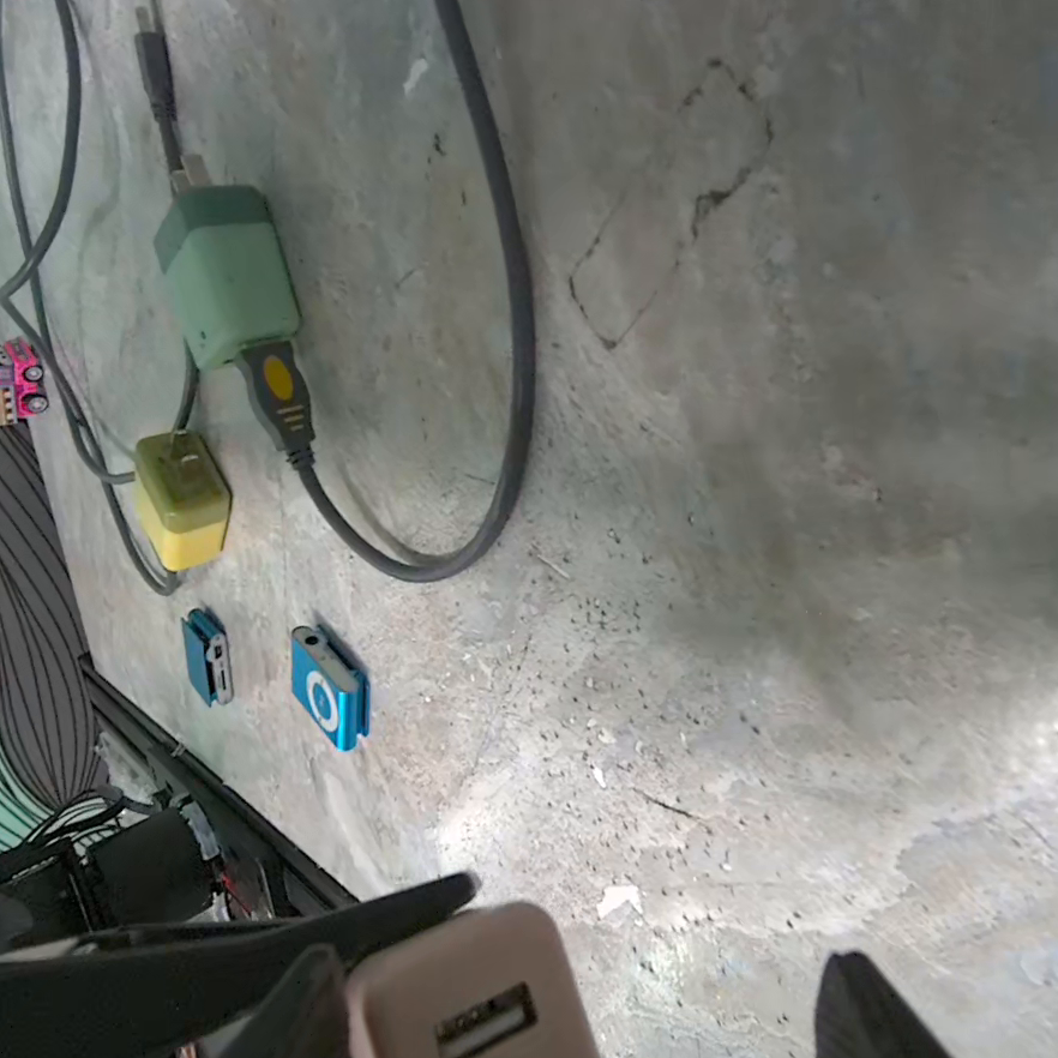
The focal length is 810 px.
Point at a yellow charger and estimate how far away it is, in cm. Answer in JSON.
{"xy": [179, 502], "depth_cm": 34.4}
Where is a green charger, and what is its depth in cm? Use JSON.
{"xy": [226, 278], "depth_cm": 25.2}
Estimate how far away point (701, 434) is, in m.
0.163
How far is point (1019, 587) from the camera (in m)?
0.127
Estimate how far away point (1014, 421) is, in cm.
12.2
